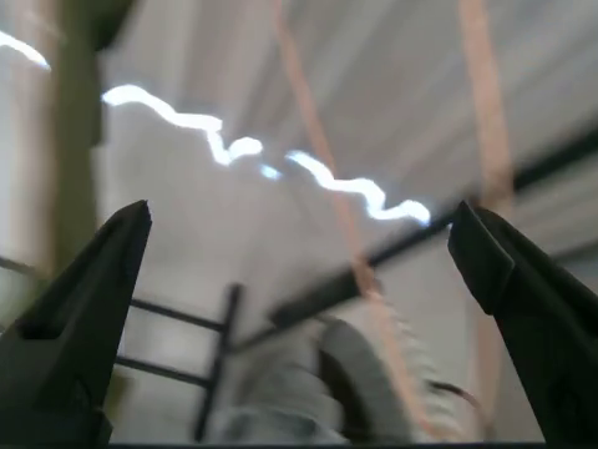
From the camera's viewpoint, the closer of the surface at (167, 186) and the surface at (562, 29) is the surface at (562, 29).
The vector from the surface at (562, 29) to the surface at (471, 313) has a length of 962 millimetres.
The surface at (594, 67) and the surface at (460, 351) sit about 910 millimetres from each other.
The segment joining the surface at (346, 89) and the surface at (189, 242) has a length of 596 millimetres.
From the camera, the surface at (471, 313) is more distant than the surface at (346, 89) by 427 millimetres.
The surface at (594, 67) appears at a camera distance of 866 millimetres.
